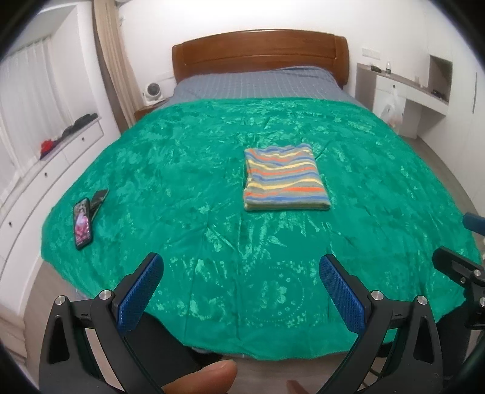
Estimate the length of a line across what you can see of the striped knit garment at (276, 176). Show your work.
True span ≈ 16.3 cm
Endpoints: (247, 177), (319, 176)
Span in pixels = √((319 - 247)² + (177 - 176)²) = 72 px
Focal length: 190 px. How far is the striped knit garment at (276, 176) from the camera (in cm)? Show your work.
Depth = focal length × true span / span in pixels = 190 × 16.3 / 72 = 43.0 cm
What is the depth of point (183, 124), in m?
0.80
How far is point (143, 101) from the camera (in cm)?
178.7
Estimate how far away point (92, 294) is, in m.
0.26
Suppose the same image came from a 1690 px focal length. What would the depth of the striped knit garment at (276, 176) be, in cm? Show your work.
Depth = focal length × true span / span in pixels = 1690 × 16.3 / 72 = 382.6 cm
